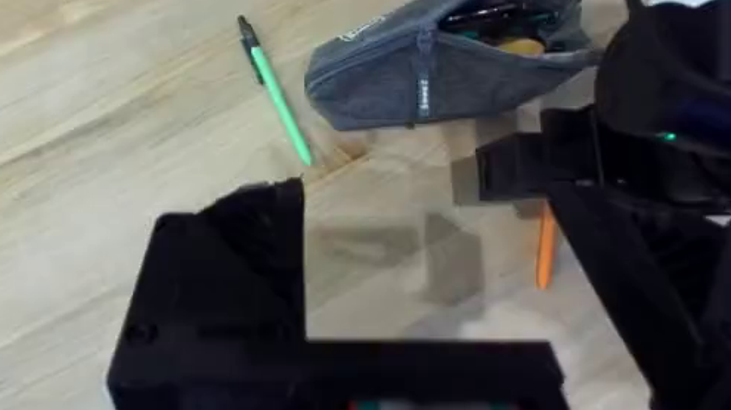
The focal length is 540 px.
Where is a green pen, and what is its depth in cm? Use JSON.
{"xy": [248, 37], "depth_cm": 47.0}
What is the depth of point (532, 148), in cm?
36.1
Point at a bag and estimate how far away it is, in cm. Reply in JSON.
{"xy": [400, 73], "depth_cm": 40.6}
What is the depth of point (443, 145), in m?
0.461
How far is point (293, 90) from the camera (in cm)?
47.1
